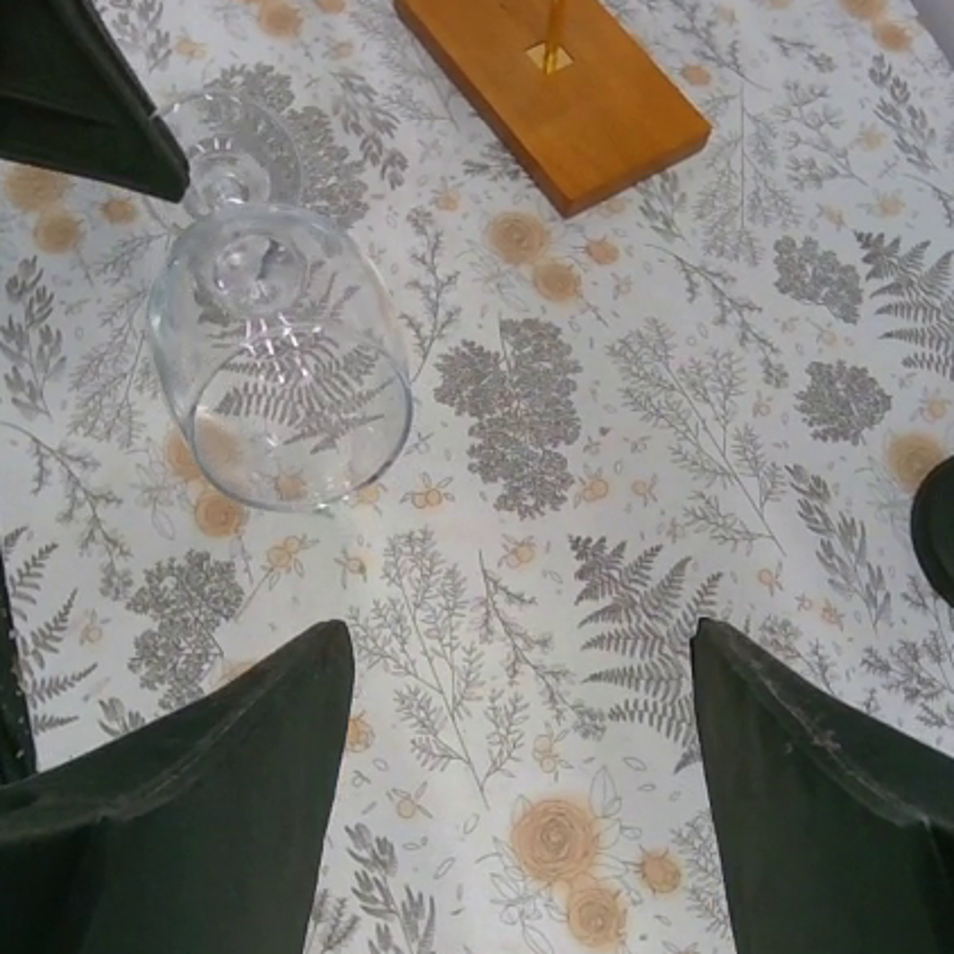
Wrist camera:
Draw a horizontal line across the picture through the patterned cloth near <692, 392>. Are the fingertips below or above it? below
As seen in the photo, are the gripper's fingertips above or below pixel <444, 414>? below
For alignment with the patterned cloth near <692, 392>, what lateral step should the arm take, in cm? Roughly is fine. 10 cm to the right
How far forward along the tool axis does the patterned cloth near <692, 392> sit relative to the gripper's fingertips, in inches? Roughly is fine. 13 in
